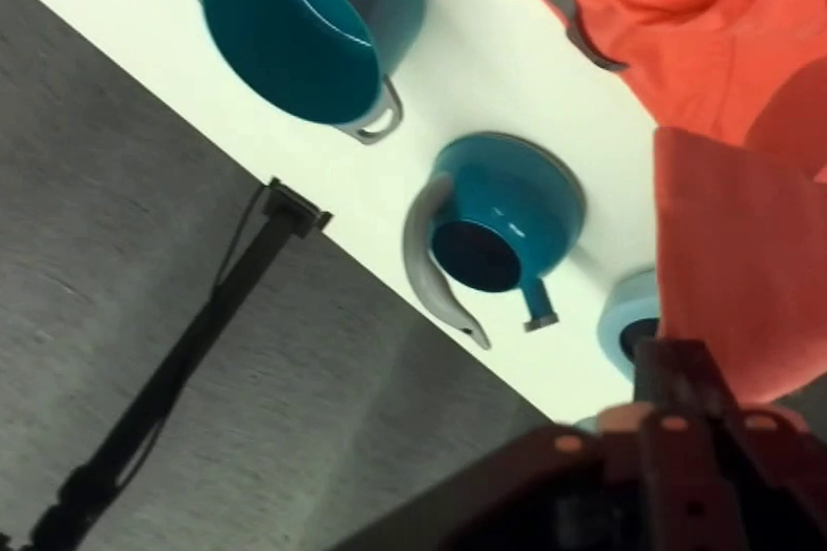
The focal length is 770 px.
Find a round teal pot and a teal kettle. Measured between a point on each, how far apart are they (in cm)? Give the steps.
Round teal pot: at (305, 65), depth ~ 49.6 cm
Teal kettle: at (495, 216), depth ~ 53.6 cm
Gap in the image plane ~ 15.4 cm
Depth gap = 53.6 - 49.6 = 4.0 cm
Straight-line distance = sqrt(gap in the image plane**2 + depth gap**2) = sqrt(15.4**2 + 4.0**2) = 15.9 cm
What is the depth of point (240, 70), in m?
0.48
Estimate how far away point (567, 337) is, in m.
0.74
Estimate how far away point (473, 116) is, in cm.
55.5
